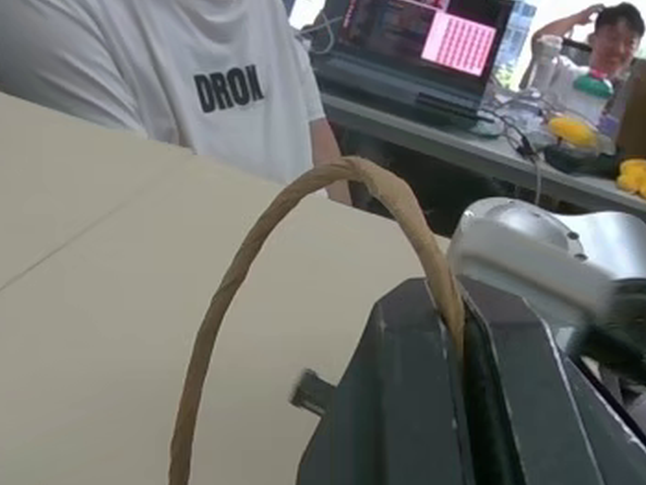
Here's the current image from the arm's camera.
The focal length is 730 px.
Q: Check which of the point at column 645, row 185 and the point at column 41, row 273 is farther from the camera.
A: point at column 645, row 185
Q: Check which of the point at column 15, row 262 and the point at column 547, row 391 is farther from the camera.
A: point at column 15, row 262
Q: Check which of the point at column 320, row 141 and the point at column 432, row 43 is farther from the camera.
A: point at column 432, row 43
Q: Please report the distance between the lens and the point at column 56, row 257. Report lengths in meters. Just the number.
A: 0.483
